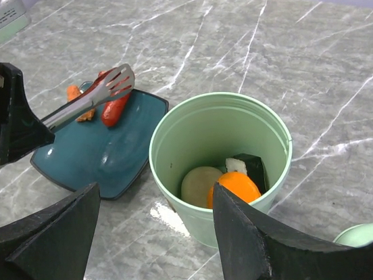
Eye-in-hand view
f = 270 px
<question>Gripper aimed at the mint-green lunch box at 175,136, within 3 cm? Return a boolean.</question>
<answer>false</answer>
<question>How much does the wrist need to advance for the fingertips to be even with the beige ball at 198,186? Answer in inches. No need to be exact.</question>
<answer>3</answer>
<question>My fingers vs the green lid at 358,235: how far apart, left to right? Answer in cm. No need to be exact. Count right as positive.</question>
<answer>21</answer>
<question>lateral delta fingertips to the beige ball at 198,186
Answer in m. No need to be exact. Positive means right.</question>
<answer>0.04</answer>
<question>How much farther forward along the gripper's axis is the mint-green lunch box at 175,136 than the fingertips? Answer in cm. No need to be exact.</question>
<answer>9</answer>
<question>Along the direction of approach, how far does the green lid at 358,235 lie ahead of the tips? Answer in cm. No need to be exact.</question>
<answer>3</answer>
